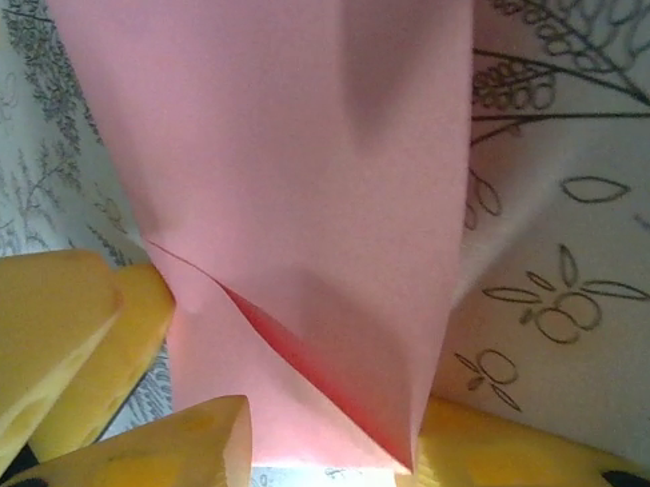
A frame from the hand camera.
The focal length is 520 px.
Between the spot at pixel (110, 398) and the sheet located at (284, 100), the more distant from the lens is the spot at pixel (110, 398).
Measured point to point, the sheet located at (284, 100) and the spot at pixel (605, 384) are 5.9 cm apart.
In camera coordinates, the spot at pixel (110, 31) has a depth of 10.5 cm.
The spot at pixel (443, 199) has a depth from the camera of 6.9 cm.
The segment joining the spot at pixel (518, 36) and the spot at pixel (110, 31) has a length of 8.5 cm.
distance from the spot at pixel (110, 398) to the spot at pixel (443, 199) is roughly 11.0 cm
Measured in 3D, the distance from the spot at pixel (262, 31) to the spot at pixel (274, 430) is 8.7 cm.
